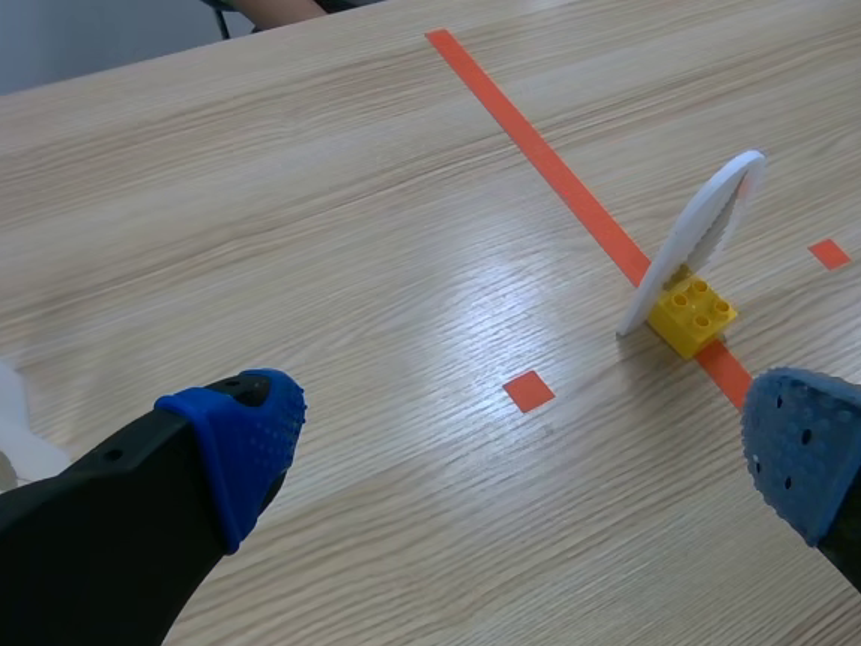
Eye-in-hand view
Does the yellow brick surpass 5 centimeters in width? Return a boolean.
False
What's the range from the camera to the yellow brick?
30.6 centimeters.
